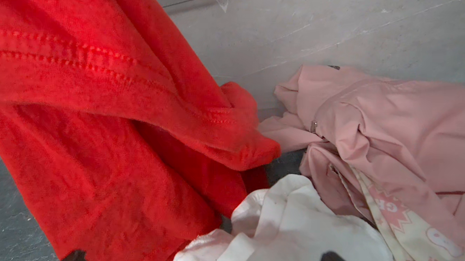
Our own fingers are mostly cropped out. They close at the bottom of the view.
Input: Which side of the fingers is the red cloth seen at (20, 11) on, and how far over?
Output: left: 8.9 centimeters
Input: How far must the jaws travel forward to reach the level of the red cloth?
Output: 6.7 centimeters
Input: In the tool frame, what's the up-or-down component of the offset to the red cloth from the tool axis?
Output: up: 8.2 centimeters
